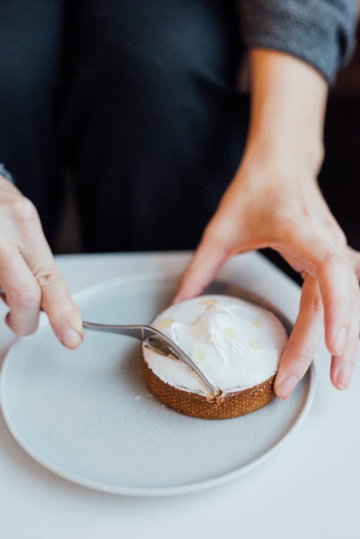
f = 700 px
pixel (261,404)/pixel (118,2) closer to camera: Pixel (261,404).
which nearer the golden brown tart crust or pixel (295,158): The golden brown tart crust.
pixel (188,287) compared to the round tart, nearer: The round tart.
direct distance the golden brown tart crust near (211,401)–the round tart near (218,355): 0.027 m.
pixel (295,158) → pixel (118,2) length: 0.207 m.
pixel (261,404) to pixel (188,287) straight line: 0.111 m.
